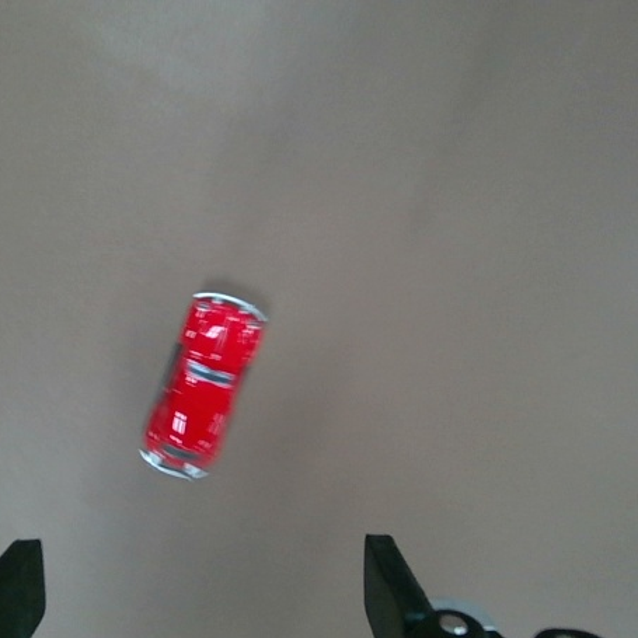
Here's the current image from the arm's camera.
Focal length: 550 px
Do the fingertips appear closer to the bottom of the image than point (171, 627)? no
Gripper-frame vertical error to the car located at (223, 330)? 56 millimetres up
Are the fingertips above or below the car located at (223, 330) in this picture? below
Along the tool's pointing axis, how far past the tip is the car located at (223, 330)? 149 millimetres
